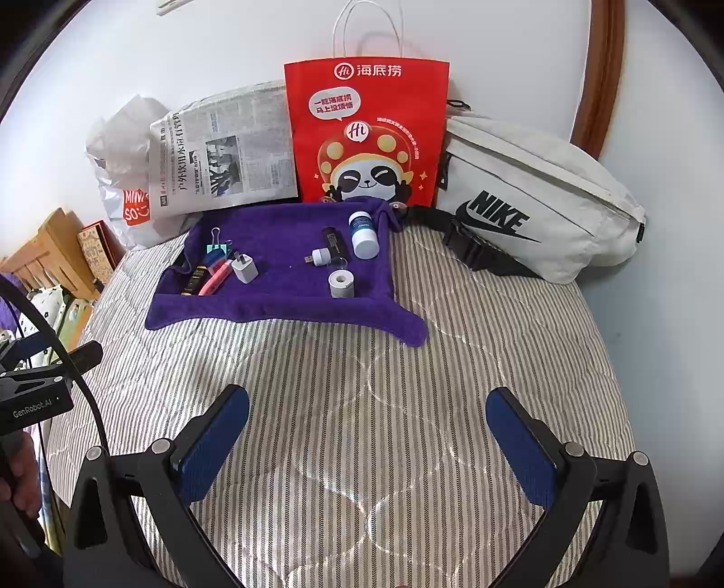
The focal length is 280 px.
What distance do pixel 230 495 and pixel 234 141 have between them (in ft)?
1.595

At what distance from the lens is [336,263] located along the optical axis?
0.388 meters

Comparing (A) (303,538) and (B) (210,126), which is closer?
(A) (303,538)

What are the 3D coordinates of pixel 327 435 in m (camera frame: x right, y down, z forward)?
(-0.038, 0.126, 0.250)

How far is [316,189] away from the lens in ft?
1.414

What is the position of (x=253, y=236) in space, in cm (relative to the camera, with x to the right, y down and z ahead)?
(-19.3, -11.9, 43.7)

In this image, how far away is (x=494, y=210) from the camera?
363 mm

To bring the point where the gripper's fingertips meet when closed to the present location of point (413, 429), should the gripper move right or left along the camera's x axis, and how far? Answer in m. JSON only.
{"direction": "right", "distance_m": 0.045}

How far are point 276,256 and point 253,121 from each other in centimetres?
22.5

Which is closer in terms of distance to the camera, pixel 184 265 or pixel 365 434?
pixel 365 434

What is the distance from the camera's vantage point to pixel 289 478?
0.726 feet

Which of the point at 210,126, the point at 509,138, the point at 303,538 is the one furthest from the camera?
the point at 210,126

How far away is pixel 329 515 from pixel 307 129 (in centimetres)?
48.7

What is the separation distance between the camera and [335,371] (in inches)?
11.59

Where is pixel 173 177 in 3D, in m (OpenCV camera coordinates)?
(-0.331, -0.221, 0.353)

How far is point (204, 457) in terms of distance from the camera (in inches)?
2.65

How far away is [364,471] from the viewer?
0.747 feet

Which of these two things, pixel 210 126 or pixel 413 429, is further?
pixel 210 126

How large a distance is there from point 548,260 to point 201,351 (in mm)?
497

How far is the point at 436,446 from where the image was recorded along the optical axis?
0.240m

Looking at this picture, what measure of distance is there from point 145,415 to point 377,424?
289 millimetres

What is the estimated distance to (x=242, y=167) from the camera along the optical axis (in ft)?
1.275

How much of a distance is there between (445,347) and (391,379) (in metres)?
0.074

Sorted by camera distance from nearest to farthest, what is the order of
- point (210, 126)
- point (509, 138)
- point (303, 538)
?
point (303, 538), point (509, 138), point (210, 126)

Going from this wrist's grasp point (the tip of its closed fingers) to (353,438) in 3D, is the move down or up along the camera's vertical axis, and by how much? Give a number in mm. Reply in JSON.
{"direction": "down", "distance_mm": 90}

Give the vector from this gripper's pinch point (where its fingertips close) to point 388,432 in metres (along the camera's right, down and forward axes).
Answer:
(0.020, 0.086, 0.123)

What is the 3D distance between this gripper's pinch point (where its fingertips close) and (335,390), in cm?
16.4
